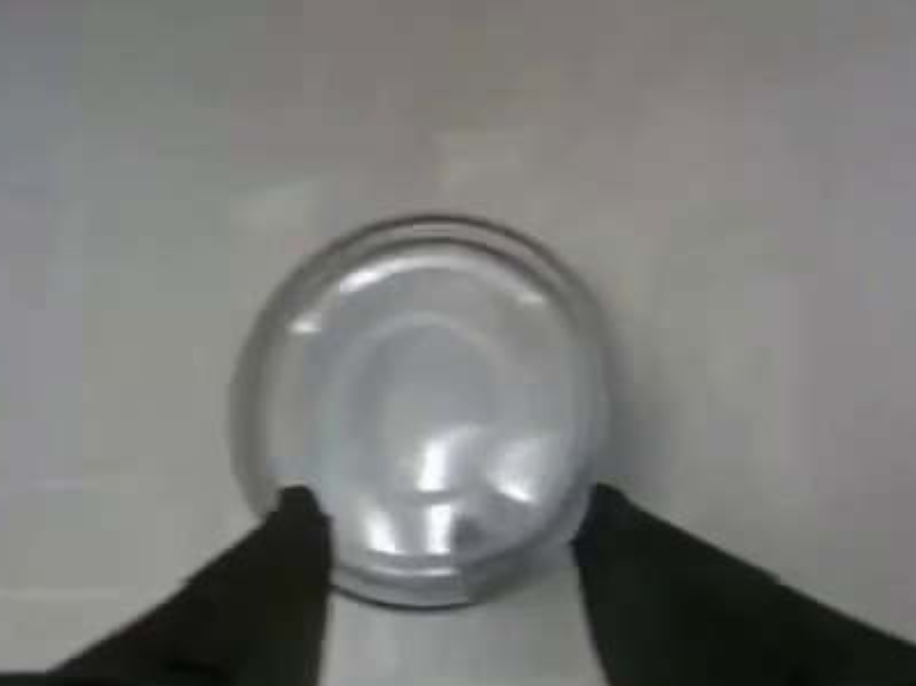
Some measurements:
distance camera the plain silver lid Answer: 7.8 in
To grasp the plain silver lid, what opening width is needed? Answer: 4.0 in
